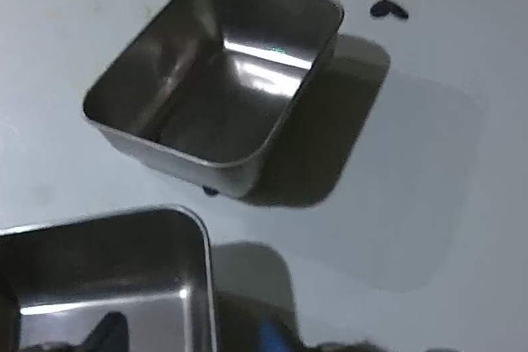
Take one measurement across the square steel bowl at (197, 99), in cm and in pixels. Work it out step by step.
Actual size ~ 8.9 cm
Opposite edges: (146, 27), (289, 111)
Apparent size = sqrt((289 - 146)**2 + (111 - 27)**2) = 166 px
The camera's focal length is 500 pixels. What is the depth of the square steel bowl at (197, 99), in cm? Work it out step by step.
Depth = focal length * actual size / apparent size = 500 * 8.9 / 166 = 26.8 cm
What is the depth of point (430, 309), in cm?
19.7
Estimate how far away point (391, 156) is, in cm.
24.0
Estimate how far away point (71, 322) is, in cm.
18.6
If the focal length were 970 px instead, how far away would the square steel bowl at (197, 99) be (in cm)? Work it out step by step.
Depth = focal length * actual size / apparent size = 970 * 8.9 / 166 = 52.0 cm
